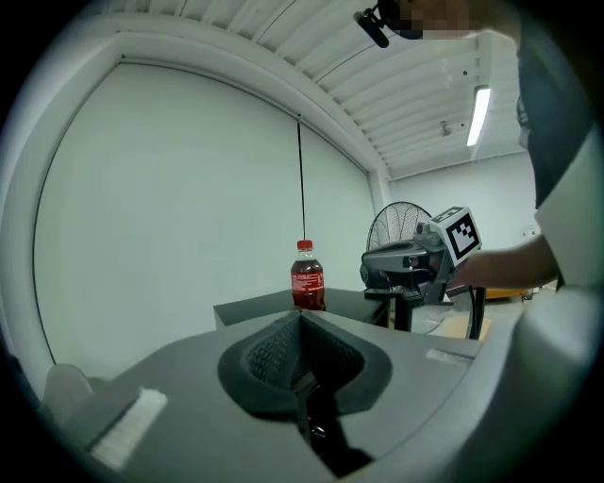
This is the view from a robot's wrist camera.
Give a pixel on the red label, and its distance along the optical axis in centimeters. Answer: [308, 279], 23.7 cm
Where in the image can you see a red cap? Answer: [304, 246]
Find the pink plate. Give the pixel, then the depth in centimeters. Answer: The camera can't see the pink plate from here.
